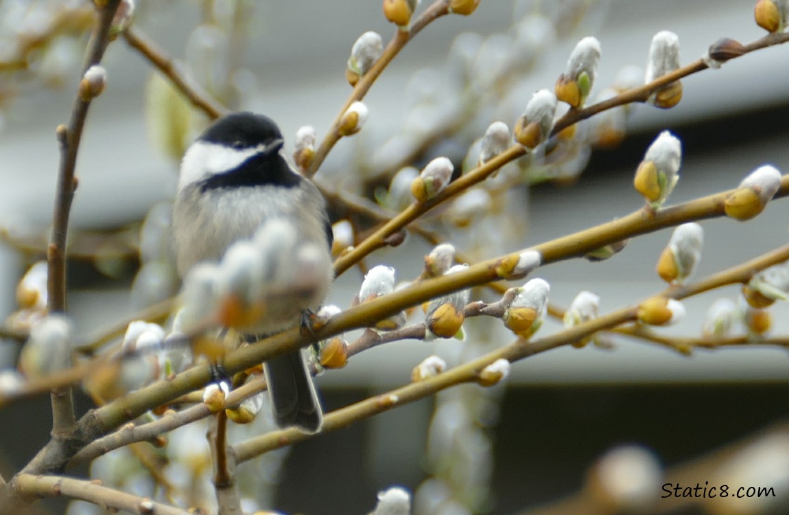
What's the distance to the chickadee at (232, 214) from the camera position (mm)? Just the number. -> 445
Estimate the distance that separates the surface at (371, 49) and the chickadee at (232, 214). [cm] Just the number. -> 9.7
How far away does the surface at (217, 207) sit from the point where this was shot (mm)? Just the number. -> 449
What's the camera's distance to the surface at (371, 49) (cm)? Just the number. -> 37.5
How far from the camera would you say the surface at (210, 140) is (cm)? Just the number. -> 46.4
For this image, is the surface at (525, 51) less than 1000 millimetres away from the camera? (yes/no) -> yes
